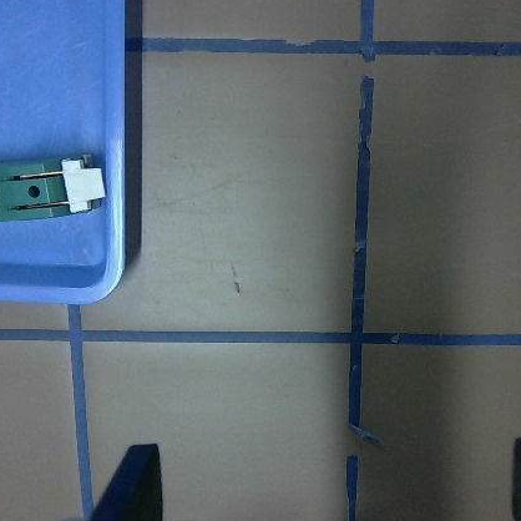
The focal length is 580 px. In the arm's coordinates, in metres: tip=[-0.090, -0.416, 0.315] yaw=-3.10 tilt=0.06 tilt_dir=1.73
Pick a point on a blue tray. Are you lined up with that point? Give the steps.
Blue tray: at (5, 36)
Where the gripper would land: (302, 250)
Error right in the image ≈ -0.226 m
Error up in the image ≈ 0.173 m
Image right, in the arm's axes = (cos(yaw), sin(yaw)) = (cos(-3.10), sin(-3.10)) = (-0.999, -0.042)
Image up, in the arm's axes = (-sin(yaw), cos(yaw)) = (0.042, -0.999)
Move = error right × image right + error up × image up = -0.226 × (-0.999, -0.042) + 0.173 × (0.042, -0.999) = (0.233, -0.163) m
Target = tip + move = (-0.090, -0.416) + (0.233, -0.163) = (0.143, -0.579) m
Distance to move = √(0.233² + (-0.163)²) = 0.284 m
Lined up (within 0.02 m)? 0.284 ≥ 0.02, so no
